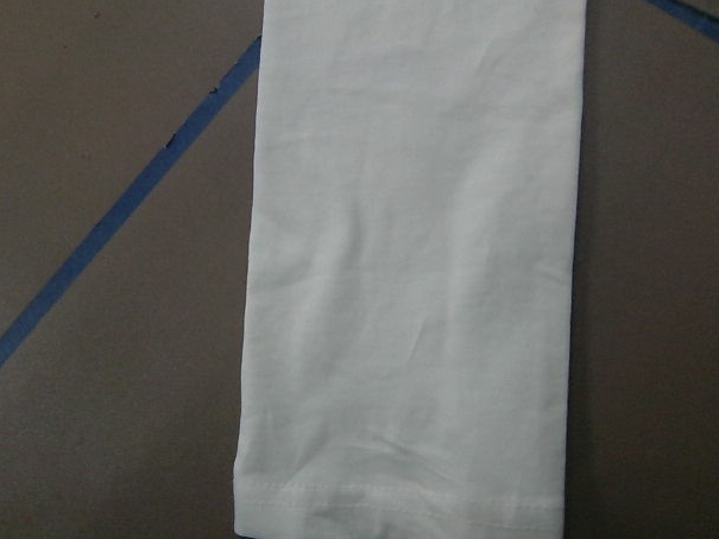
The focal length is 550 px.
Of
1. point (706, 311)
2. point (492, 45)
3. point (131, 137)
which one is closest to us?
point (706, 311)

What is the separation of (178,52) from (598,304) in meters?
0.20

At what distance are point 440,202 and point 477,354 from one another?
2.26 inches

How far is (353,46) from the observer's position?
22.6cm

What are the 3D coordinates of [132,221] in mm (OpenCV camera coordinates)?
(-96, -20, 235)

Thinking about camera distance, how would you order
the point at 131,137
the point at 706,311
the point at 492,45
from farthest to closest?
1. the point at 131,137
2. the point at 492,45
3. the point at 706,311

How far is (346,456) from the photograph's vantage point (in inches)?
7.79

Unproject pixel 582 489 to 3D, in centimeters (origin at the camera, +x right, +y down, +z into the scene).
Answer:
(7.4, 7.3, 18.2)

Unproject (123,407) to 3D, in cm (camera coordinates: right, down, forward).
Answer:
(-9.5, 5.5, 22.2)

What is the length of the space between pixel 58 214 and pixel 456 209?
0.17m

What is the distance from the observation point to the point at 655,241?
190 mm

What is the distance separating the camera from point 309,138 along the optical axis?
0.22 metres

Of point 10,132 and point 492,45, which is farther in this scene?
point 10,132

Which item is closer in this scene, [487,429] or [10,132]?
[487,429]

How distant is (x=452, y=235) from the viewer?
203mm

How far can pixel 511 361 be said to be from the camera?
19.0 cm

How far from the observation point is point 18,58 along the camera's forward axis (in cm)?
26.3

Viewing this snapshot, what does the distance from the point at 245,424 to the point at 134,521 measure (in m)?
0.06

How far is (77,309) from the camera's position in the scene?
9.20 inches

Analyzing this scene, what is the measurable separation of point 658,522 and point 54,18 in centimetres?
32.6

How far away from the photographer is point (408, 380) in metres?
0.20

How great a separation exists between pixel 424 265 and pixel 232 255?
0.08 meters

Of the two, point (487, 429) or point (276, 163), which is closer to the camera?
point (487, 429)
